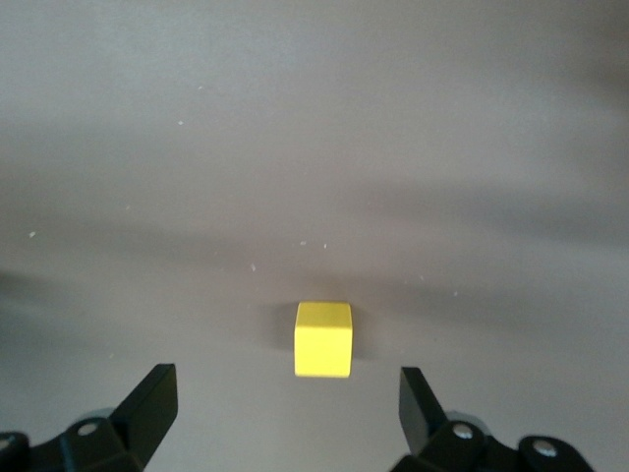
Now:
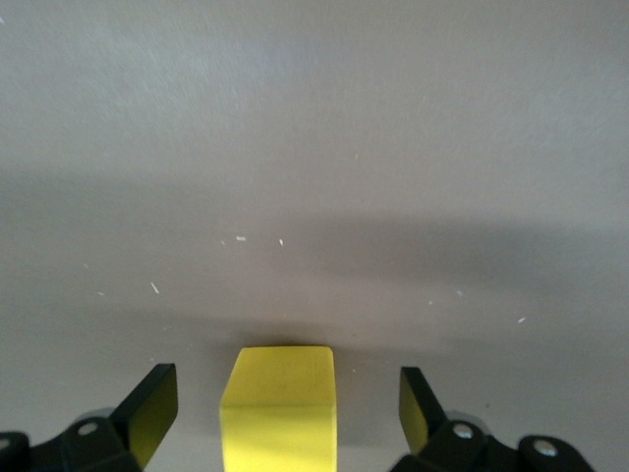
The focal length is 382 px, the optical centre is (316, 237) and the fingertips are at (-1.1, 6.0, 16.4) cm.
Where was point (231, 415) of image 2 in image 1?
[302, 334]
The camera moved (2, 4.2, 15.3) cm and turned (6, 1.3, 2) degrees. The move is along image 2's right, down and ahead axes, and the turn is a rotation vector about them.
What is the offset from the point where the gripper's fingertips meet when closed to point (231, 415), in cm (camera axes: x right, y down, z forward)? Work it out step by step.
In image 1: (302, 334)
Lens distortion: small
With the camera's turn undone = (302, 334) rotated by (-6, -1.3, -2) degrees = (297, 379)
Shift in x = 297 - 231 = 66 px
Pixels from centre = 297 - 316 = -19 px
Depth = (focal length * move right - pixels from centre * move ahead) / shift = (382 * 2 - (-19) * 15.3) / 66 = (764 - (-290.7)) / 66 = 1054.7 / 66 = 16.0 cm
Right of the camera = (x - centre x) * depth / focal length = (231 - 316) * 16.0 / 382 = -3.6 cm
Down from the camera = (y - centre y) * depth / focal length = (415 - 237) * 16.0 / 382 = 7.5 cm
Offset = (right, down, depth) - fingertips = (-3.6, 7.5, 16.0) - (-1.1, 6.0, 16.4) = (-2.5, 1.5, -0.4) cm
Between the fingers? maybe
